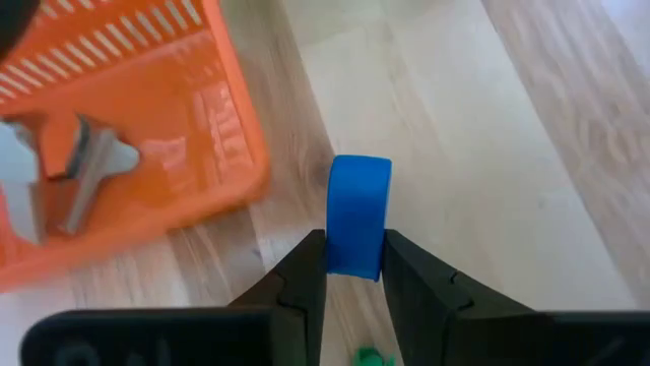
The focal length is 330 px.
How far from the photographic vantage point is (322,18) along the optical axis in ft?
0.52

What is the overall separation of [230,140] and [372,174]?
0.08 meters

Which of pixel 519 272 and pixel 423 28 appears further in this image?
pixel 423 28

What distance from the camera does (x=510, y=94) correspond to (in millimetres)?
142

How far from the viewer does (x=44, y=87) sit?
0.15m

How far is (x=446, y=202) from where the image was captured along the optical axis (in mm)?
137

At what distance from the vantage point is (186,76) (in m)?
0.16

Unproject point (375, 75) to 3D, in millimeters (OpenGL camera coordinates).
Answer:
(22, 51, -150)

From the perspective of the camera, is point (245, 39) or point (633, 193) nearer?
point (633, 193)

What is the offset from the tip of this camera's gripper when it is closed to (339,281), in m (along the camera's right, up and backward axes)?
(-0.005, -0.020, -0.025)

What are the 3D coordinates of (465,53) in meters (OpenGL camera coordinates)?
(0.063, 0.060, -0.148)

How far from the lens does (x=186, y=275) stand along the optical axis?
14.1 centimetres

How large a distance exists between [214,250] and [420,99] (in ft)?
0.37

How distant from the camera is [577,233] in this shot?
12.9 cm

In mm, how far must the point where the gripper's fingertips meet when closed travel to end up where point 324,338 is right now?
48

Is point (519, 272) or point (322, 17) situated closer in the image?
point (519, 272)

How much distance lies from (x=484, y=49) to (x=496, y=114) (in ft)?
0.10

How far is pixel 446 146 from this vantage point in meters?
0.14

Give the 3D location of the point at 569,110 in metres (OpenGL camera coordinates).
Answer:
(0.103, 0.032, -0.138)

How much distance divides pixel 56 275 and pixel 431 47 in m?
0.20

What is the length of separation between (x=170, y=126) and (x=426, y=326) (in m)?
0.14

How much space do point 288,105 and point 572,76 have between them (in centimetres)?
12.5

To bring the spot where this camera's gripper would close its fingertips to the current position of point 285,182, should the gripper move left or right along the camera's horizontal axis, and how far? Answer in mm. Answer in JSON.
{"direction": "left", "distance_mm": 28}

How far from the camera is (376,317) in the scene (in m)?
0.13

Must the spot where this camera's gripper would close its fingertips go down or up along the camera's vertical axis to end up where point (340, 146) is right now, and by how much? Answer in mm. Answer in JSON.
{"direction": "up", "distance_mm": 37}
